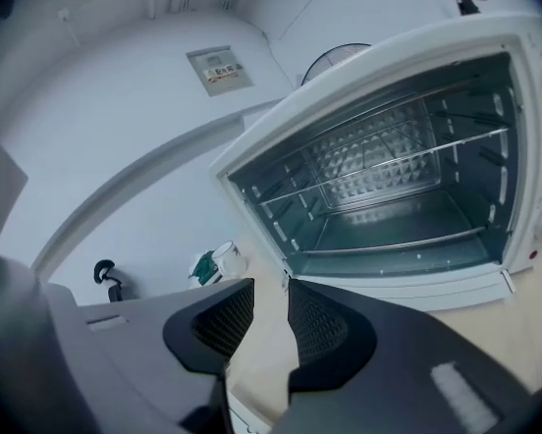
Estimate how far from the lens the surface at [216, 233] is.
115.6 cm

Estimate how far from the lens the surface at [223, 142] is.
112.4 cm

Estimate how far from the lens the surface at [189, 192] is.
104.0 cm

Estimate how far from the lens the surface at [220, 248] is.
44.5 cm

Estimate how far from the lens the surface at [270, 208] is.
24.6 cm

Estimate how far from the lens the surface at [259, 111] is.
114.2 cm

